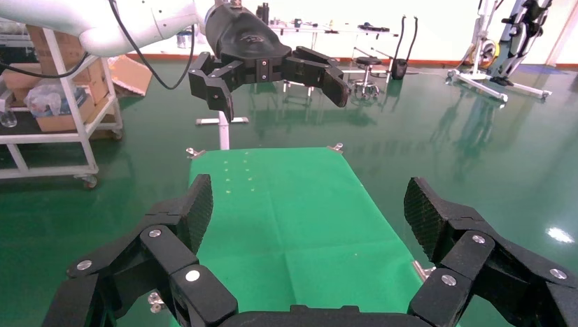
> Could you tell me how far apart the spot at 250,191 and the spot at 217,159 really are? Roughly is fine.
approximately 10 in
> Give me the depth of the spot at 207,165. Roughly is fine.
approximately 47 in
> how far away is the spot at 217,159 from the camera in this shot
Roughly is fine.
approximately 49 in
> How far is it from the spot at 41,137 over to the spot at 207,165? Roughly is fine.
approximately 55 in
